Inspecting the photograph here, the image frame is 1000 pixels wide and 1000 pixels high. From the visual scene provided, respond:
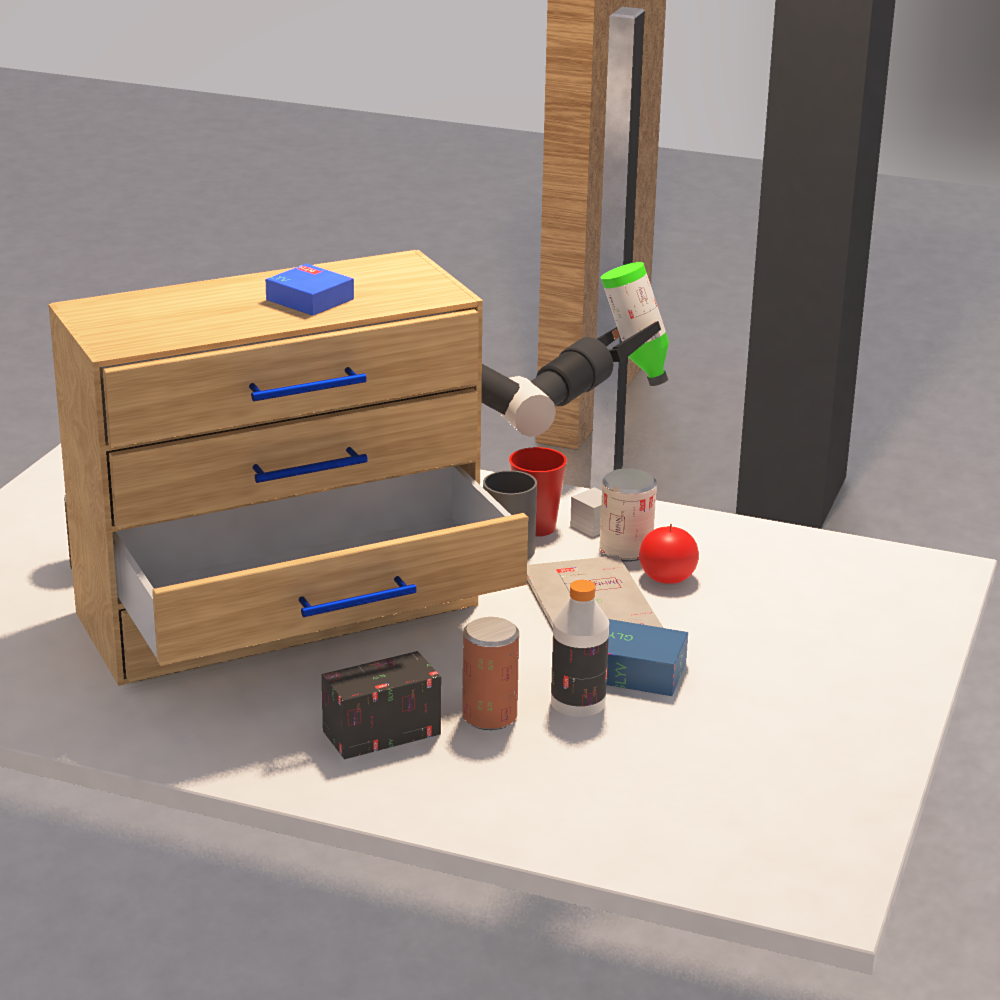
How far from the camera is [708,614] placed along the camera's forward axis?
2.676m

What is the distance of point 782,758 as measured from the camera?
7.805 feet

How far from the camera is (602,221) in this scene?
3.820m

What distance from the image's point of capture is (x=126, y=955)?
322.4cm

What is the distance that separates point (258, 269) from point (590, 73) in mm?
1759

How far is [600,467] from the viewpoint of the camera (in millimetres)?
4045

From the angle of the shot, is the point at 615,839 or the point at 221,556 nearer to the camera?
the point at 615,839

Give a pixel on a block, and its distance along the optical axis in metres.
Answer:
[586, 511], 2.858 metres

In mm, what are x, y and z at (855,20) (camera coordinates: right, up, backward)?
(706, 952, -4053)

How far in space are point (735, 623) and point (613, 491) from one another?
25.2 centimetres

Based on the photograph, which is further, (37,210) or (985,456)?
(37,210)

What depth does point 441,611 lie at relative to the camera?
2.650 m

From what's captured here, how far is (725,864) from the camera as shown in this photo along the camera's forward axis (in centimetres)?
219.6

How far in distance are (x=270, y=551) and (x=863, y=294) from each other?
2.350m

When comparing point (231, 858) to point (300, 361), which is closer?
point (300, 361)

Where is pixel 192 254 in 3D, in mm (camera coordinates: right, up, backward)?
(-917, 732, -6086)

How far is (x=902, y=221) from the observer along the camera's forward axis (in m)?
6.464

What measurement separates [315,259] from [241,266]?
22.3cm
